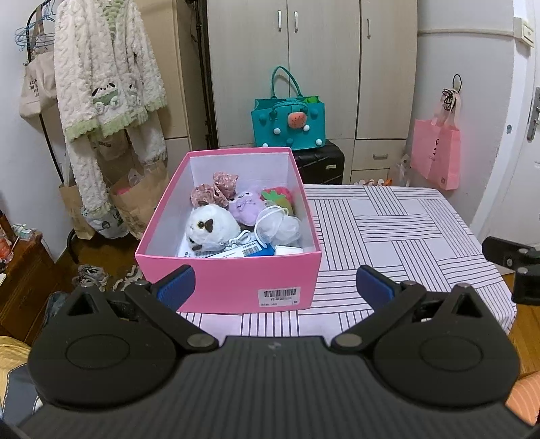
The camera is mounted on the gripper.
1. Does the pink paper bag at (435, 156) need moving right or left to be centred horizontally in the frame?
Left
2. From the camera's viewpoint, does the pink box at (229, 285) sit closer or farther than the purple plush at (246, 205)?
Closer
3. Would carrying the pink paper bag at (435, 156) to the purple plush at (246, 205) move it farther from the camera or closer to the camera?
Closer
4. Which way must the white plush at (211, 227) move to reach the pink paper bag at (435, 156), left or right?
Right
